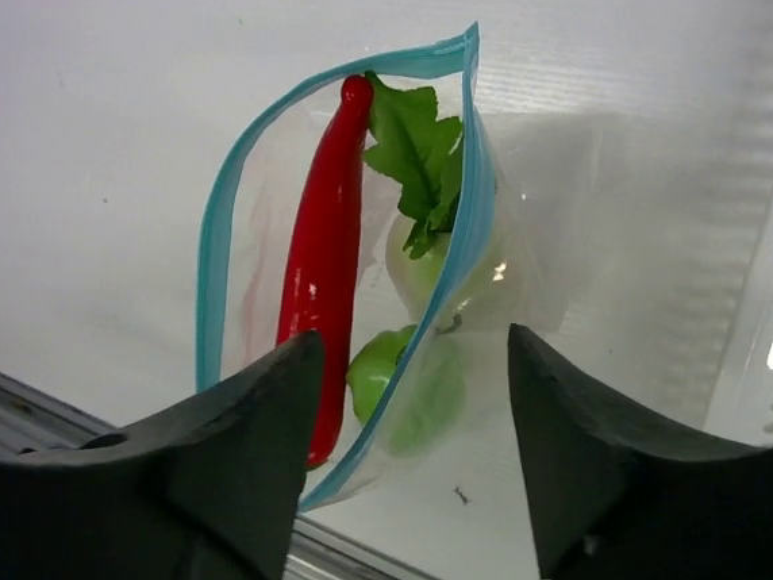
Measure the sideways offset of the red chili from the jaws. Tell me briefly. Should be 0.031m to the left.
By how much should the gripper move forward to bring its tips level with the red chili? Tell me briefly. Close to 0.028m.
